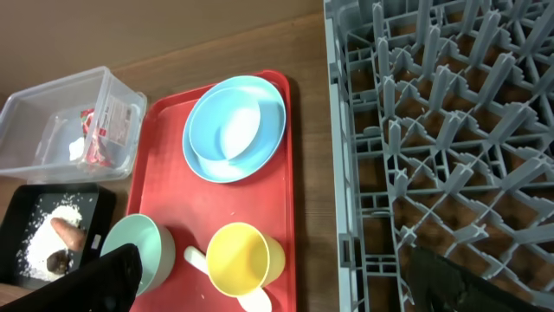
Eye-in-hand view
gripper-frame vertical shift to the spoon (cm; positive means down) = +23.8
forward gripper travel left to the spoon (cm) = 17.3
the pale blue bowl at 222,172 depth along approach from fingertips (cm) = 31.7
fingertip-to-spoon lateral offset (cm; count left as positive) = +2.1
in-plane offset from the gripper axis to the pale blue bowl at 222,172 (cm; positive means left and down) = +8.4, +13.5
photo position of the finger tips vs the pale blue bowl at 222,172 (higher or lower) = lower
